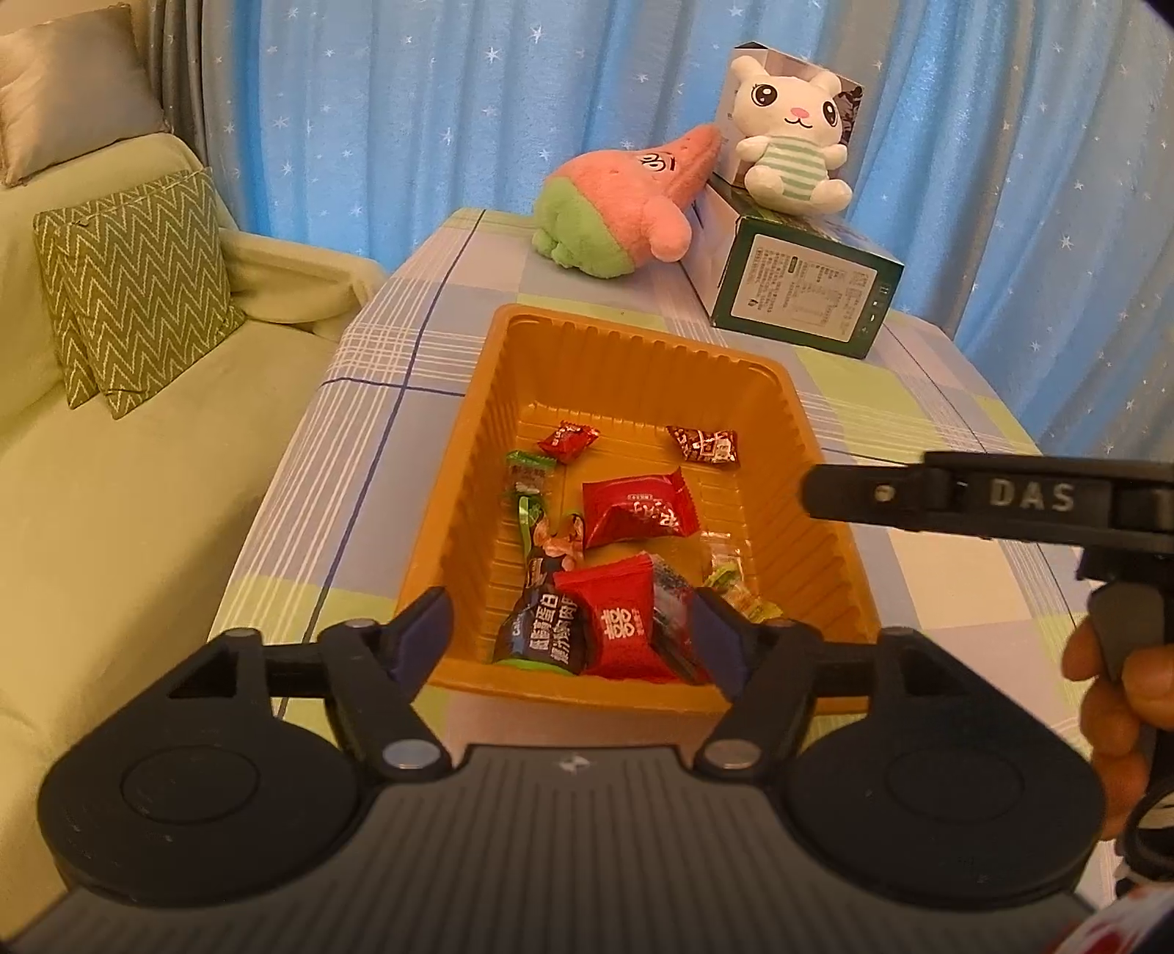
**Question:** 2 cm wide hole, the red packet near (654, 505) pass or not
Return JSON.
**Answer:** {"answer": false}

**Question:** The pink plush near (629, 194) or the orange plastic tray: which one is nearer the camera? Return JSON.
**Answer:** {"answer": "orange plastic tray"}

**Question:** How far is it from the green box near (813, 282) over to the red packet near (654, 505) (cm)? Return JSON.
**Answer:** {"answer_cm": 36.8}

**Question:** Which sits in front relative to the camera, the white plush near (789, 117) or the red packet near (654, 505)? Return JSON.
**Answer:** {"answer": "red packet"}

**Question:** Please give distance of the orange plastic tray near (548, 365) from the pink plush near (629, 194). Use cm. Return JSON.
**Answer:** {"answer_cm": 26.9}

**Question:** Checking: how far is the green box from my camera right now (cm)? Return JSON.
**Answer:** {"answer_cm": 51.6}

